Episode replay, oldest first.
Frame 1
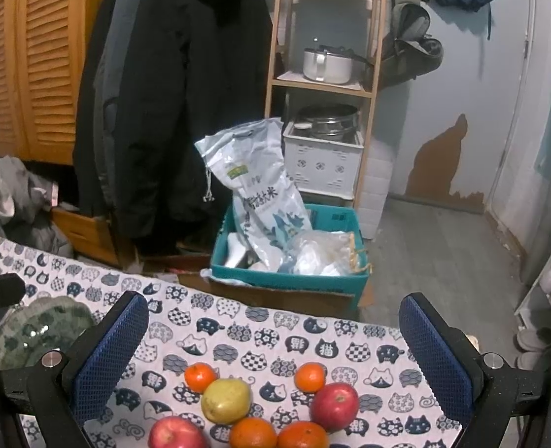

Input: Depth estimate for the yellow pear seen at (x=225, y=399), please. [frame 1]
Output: 13.2 inches
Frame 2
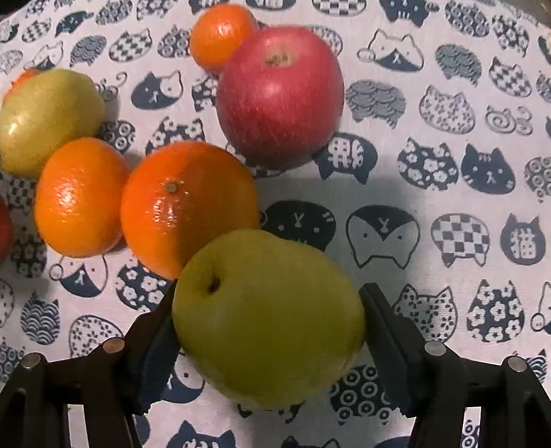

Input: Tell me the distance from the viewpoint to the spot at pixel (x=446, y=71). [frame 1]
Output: 49.7 inches
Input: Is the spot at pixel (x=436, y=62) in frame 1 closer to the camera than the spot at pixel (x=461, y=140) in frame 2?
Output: no
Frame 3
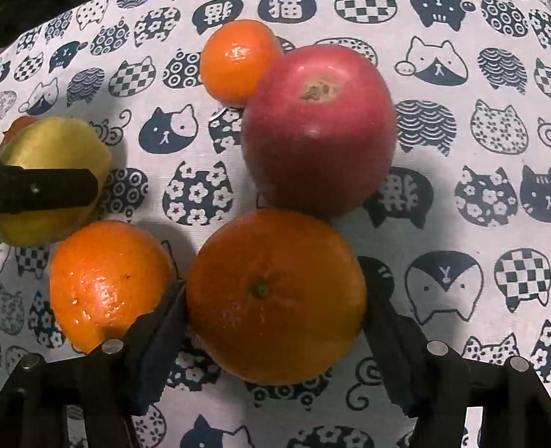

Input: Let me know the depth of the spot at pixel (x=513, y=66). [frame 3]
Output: 5.4 inches
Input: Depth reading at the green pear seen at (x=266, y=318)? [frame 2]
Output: 3.2 inches
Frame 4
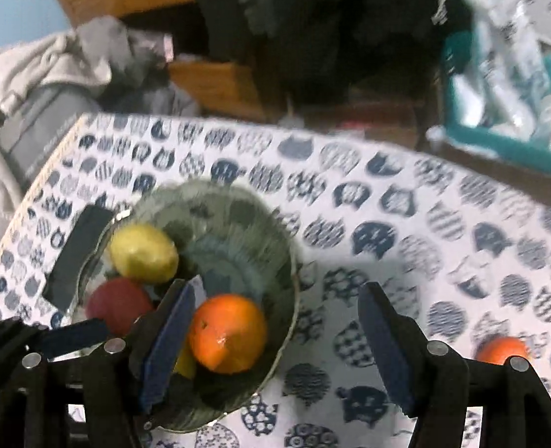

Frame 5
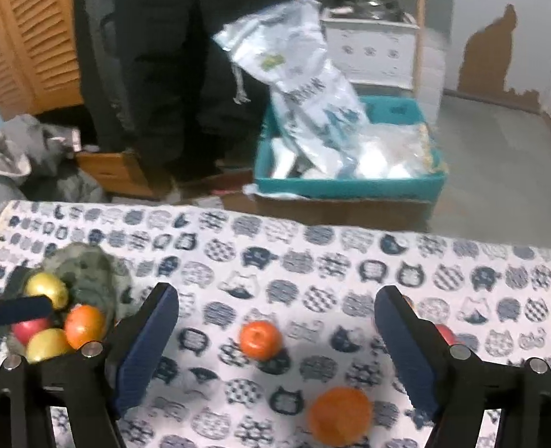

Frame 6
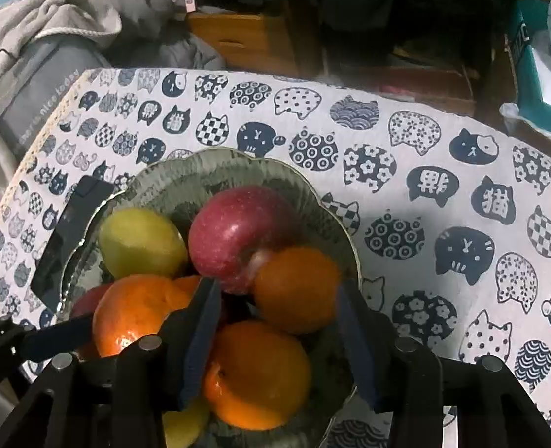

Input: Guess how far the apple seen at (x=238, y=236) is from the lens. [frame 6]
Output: 6.8 inches
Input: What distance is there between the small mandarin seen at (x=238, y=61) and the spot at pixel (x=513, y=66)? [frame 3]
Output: 7.2 inches
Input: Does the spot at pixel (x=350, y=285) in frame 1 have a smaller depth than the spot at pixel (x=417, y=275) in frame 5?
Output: no
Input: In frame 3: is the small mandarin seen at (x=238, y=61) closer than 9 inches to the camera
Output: yes
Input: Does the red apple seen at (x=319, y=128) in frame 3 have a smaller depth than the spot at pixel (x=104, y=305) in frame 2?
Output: yes
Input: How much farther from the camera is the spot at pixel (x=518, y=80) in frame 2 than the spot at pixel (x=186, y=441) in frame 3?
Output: 1.7 inches
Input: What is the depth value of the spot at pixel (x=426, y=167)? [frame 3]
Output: 5.7 inches
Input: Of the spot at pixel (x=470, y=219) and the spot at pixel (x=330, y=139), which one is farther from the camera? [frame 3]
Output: the spot at pixel (x=470, y=219)
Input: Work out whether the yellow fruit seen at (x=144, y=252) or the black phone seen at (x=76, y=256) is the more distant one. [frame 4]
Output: the black phone
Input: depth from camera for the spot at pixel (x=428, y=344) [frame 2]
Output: 2.9 inches
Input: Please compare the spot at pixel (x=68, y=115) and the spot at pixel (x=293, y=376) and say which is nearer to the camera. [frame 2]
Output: the spot at pixel (x=293, y=376)
